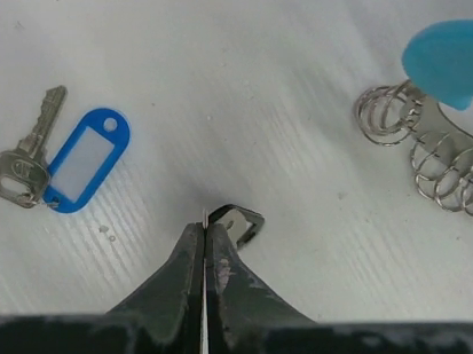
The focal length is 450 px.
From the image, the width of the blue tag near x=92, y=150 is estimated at 2 centimeters.
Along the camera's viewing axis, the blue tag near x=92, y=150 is 19 centimeters out.
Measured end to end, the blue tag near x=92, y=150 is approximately 5 centimeters.
